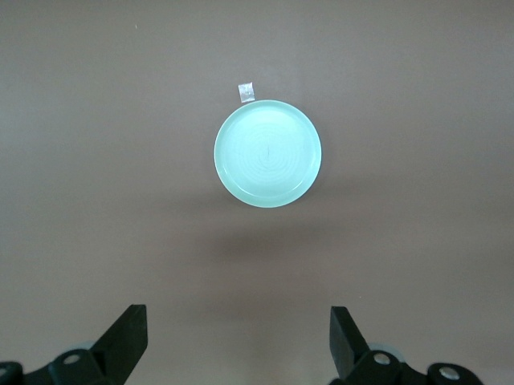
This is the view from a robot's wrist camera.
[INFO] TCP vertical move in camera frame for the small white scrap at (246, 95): Up.
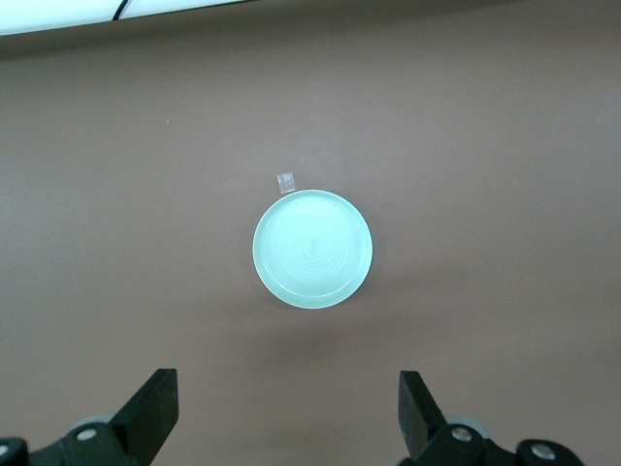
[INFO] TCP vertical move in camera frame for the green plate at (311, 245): Up.
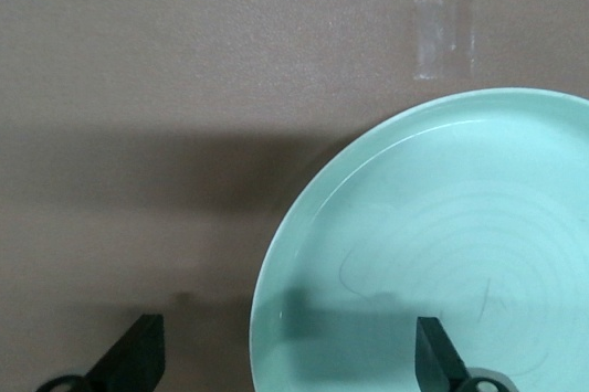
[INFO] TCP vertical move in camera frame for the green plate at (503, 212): Up.
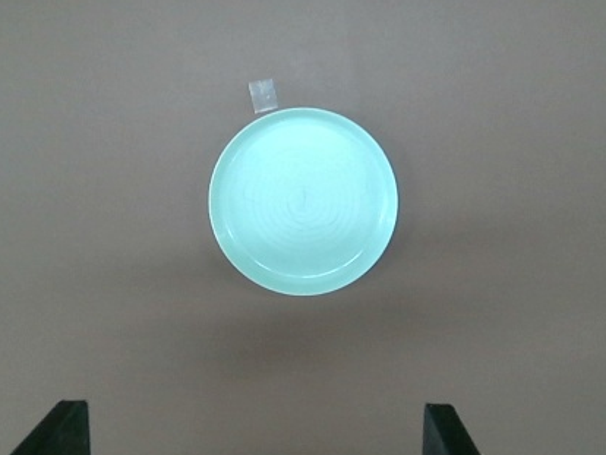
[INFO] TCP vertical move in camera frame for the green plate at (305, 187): Up.
